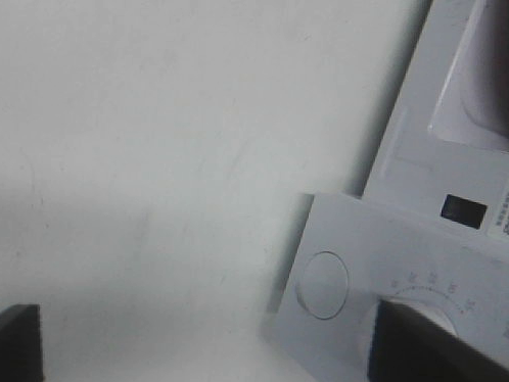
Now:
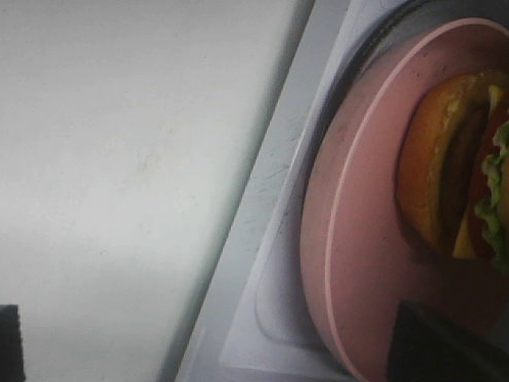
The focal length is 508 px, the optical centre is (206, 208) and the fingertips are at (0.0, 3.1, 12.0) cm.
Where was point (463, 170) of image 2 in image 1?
out of view
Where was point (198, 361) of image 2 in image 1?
[402, 135]
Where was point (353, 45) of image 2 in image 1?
out of view
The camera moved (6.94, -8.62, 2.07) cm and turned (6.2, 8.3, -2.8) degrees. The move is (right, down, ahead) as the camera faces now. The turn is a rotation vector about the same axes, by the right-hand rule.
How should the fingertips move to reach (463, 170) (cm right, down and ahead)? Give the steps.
Same point in image 1: out of view, so can't triangulate
Depth ≈ 27.8 cm
Right of the camera ≈ 13.9 cm
Down from the camera ≈ -2.1 cm
Offset = (right, down, depth) - fingertips = (13.9, -2.1, 27.8) - (0.0, 3.1, 12.0) = (13.9, -5.2, 15.8) cm
Would the fingertips close on that exact spot? no
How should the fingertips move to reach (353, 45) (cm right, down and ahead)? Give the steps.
Same point in image 1: out of view, so can't triangulate
Depth ≈ 27.6 cm
Right of the camera = (x - centre x) × depth / focal length = (353 - 206) × 27.6 / 508 = 8.0 cm
Down from the camera = (y - centre y) × depth / focal length = (45 - 208) × 27.6 / 508 = -8.9 cm
Offset = (right, down, depth) - fingertips = (8.0, -8.9, 27.6) - (0.0, 3.1, 12.0) = (8.0, -12.0, 15.6) cm
Would the fingertips close on that exact spot? no
